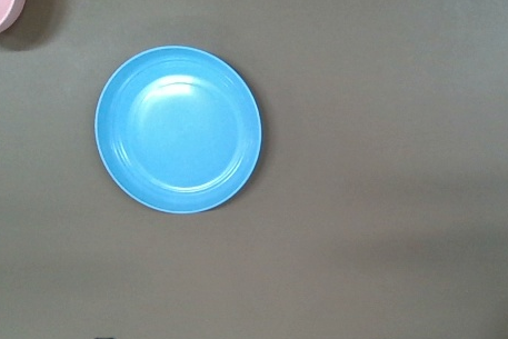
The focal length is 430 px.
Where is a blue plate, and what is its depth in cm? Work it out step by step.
Position in the image: (177, 120)
Edges: (178, 47), (178, 212)
Apparent span = 212 - 47 = 165 px
Real span: about 19.8 cm
Depth = focal length * real span / apparent span = 430 * 19.8 / 165 = 51.6 cm
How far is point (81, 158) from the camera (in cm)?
54.3
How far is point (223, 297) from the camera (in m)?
0.583
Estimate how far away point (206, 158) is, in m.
0.535
